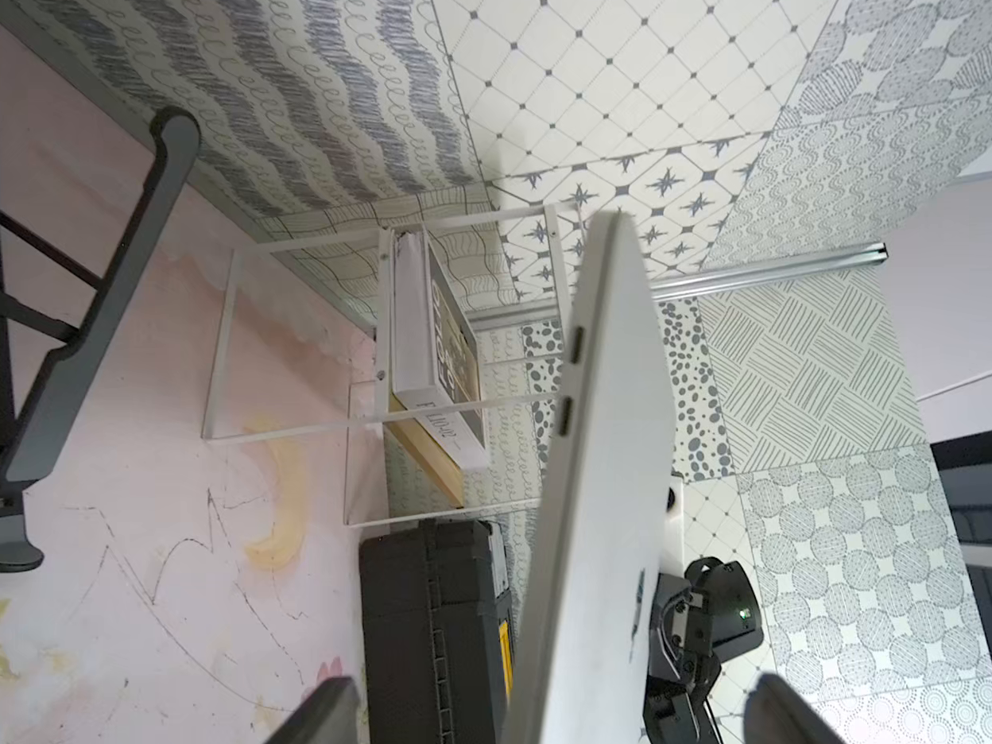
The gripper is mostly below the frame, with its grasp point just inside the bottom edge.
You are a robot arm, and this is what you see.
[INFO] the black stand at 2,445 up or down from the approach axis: down
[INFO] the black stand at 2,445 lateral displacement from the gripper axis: left 28.9 cm
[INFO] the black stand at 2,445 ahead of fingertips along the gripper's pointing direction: 17.9 cm
